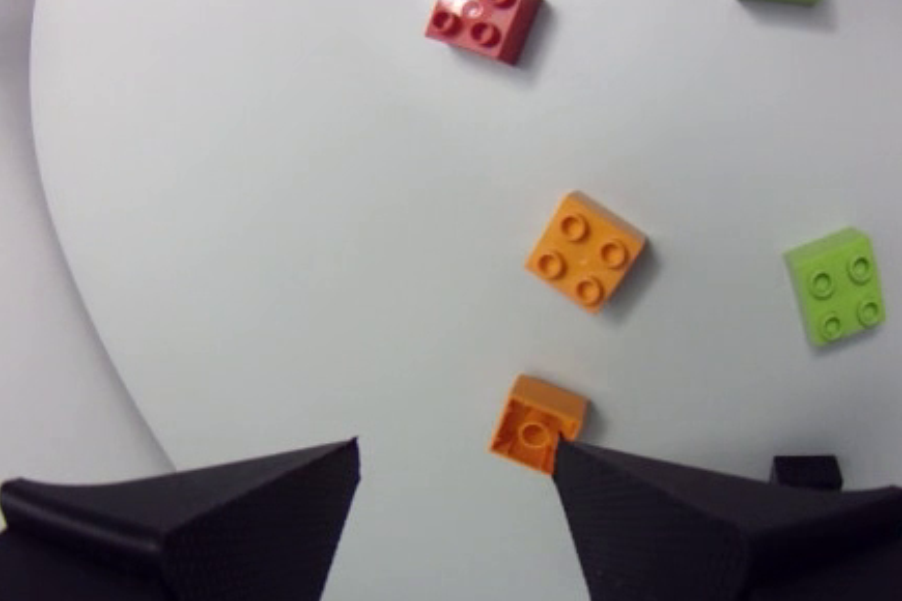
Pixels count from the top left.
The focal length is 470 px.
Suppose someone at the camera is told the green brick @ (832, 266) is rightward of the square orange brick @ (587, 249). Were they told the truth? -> yes
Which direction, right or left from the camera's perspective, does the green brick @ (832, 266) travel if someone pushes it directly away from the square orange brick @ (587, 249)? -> right
